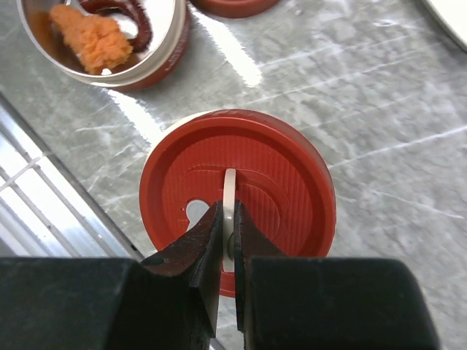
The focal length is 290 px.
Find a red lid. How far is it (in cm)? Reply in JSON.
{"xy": [284, 182], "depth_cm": 15.9}
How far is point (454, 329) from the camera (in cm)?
28.8
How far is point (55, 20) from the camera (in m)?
0.221
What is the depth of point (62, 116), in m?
0.263
